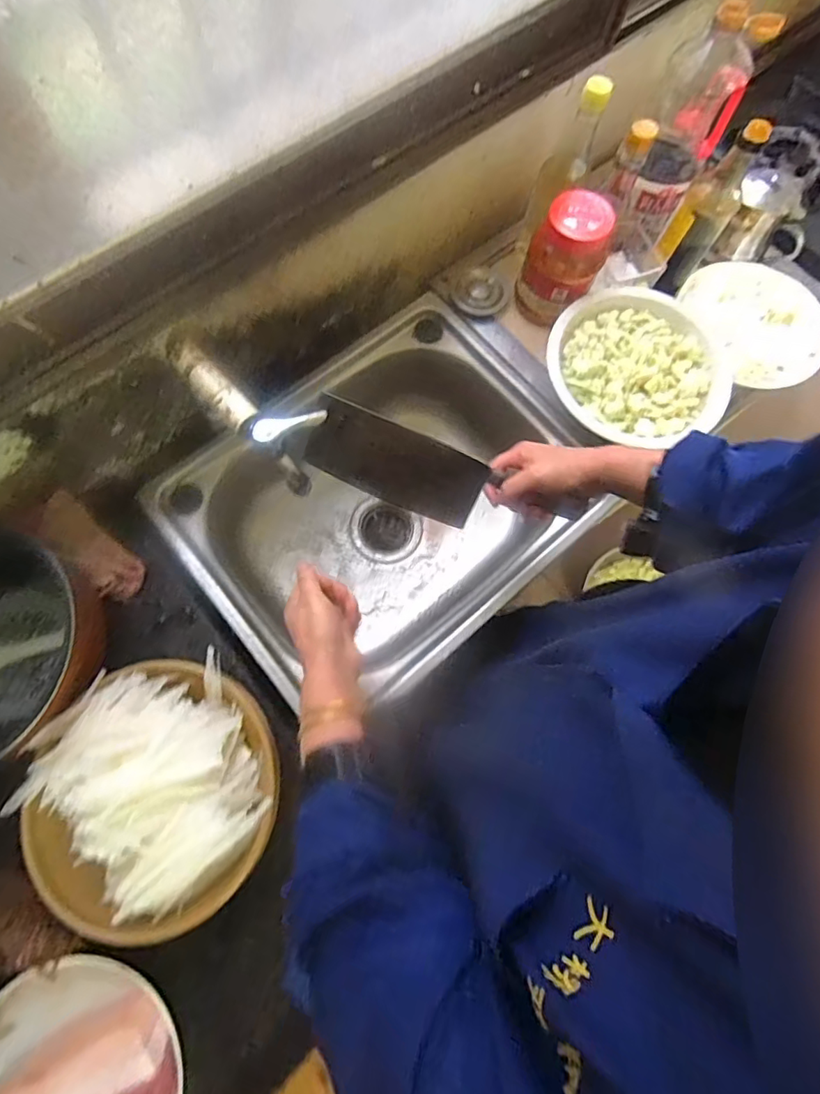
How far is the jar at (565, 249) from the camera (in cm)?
73.7
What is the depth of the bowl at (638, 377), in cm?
73.3
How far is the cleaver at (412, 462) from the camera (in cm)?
60.1
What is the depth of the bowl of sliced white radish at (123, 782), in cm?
50.8
